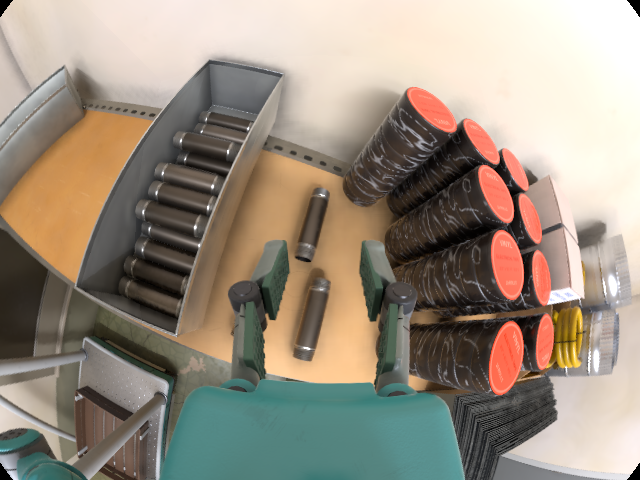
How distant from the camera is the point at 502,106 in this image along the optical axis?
21.7cm

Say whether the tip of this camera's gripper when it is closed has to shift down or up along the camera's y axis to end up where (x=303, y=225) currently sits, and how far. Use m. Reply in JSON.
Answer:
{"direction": "up", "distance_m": 0.036}

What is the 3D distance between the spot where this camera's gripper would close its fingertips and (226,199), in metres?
0.14

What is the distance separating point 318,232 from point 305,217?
0.03 m

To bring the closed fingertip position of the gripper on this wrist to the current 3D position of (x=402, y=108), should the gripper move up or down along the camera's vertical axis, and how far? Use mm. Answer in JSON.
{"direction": "up", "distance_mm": 147}

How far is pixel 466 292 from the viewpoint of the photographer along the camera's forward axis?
182 millimetres

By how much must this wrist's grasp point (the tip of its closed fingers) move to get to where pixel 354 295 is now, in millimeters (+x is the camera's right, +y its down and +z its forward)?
(45, 58, 176)

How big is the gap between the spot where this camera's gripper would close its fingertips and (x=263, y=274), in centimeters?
3.8

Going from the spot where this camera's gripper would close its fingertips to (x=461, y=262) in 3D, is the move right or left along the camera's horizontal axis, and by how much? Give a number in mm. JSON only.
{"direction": "right", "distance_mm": 127}

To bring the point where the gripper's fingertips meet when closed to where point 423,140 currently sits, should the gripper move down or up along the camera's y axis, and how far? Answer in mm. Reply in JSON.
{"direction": "up", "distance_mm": 116}

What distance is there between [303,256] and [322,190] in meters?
0.10

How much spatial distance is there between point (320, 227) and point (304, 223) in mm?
21

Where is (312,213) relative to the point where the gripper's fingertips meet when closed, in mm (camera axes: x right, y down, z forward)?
(-12, -51, 166)

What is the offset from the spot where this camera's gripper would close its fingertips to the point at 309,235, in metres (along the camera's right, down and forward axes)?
(-0.015, -0.023, 0.155)

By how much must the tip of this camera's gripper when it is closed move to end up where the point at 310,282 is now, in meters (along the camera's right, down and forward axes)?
(-0.014, 0.038, 0.165)

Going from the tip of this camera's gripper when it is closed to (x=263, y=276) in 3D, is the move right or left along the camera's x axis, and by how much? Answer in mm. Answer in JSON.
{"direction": "left", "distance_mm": 30}

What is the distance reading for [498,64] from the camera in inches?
6.59

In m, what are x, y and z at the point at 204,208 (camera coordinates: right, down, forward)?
(-0.129, -0.035, 0.240)

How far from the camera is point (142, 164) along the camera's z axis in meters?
0.21

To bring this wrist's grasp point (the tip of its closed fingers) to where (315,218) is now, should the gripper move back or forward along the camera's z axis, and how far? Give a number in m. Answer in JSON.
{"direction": "forward", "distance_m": 0.164}
